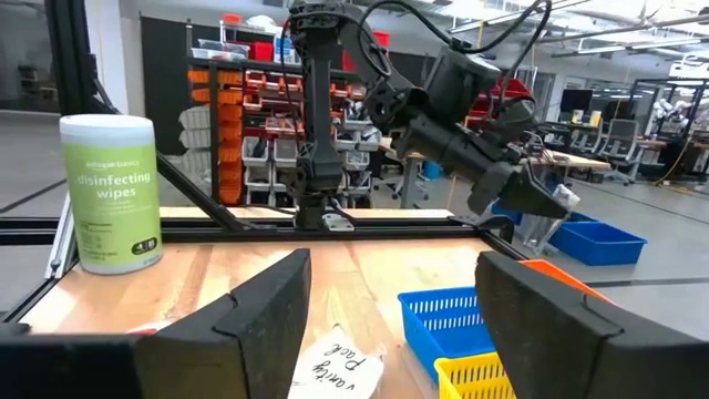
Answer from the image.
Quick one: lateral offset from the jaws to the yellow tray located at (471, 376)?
right 9.6 centimeters
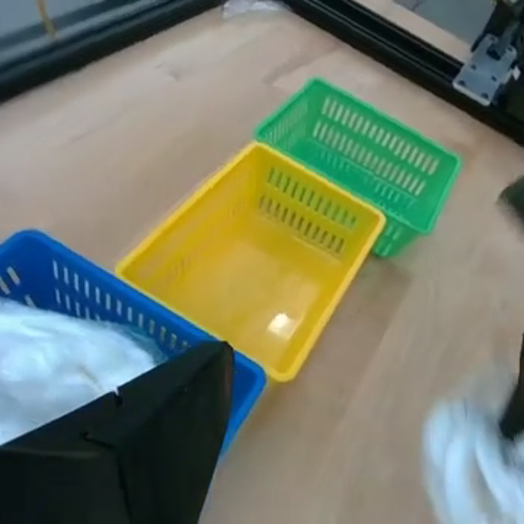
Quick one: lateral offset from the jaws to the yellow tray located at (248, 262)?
left 7.2 centimeters
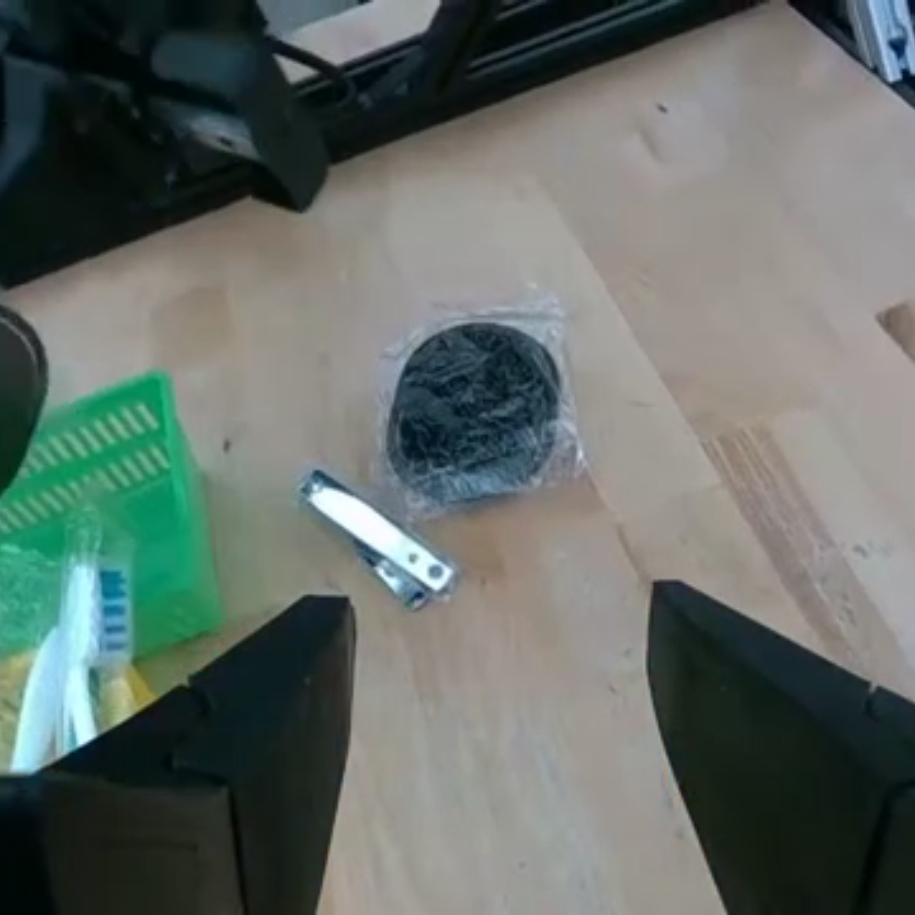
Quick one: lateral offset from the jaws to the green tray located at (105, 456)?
left 15.6 centimeters
